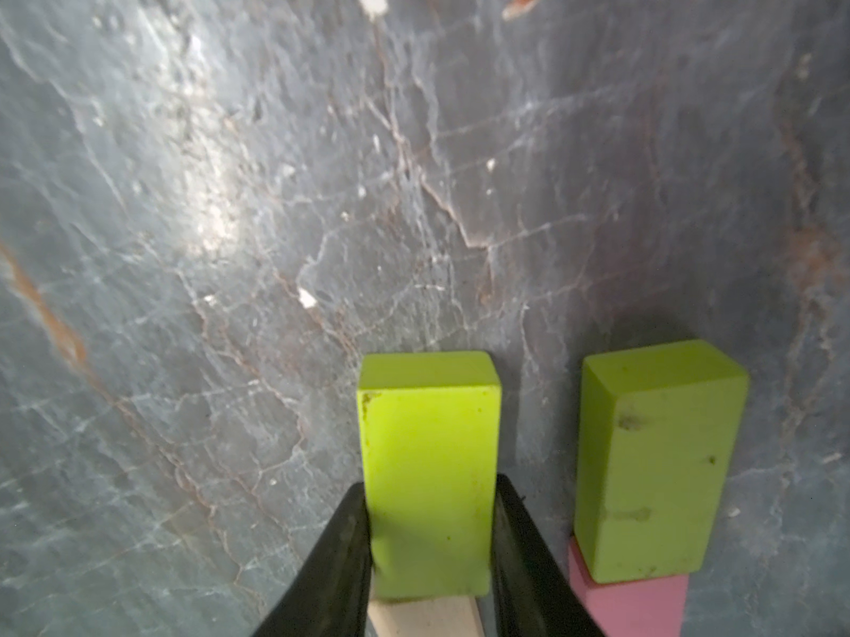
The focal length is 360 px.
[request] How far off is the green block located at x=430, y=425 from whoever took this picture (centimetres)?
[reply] 7.5 cm
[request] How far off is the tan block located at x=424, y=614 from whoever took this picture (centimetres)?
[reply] 10.0 cm
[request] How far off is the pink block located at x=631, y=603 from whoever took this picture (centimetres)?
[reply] 10.2 cm
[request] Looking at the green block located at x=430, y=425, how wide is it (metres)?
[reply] 0.030 m
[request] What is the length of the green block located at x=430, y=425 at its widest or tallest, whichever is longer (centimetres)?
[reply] 6.2 cm
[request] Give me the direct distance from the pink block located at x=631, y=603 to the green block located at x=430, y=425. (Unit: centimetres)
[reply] 8.5 cm
